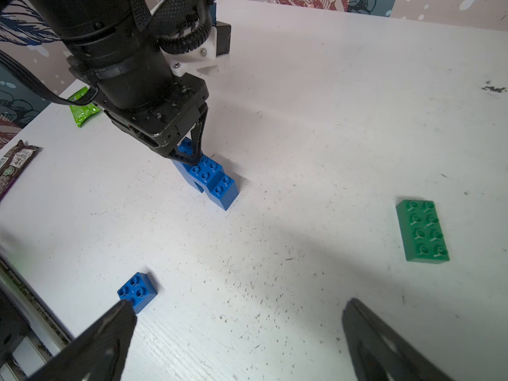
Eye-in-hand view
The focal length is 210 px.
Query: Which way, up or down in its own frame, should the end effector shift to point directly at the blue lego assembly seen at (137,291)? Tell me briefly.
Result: The gripper should go down.
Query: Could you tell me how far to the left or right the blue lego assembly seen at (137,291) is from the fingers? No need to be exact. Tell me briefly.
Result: Roughly 122 mm left.
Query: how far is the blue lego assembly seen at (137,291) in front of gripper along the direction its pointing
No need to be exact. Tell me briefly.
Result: Roughly 114 mm.
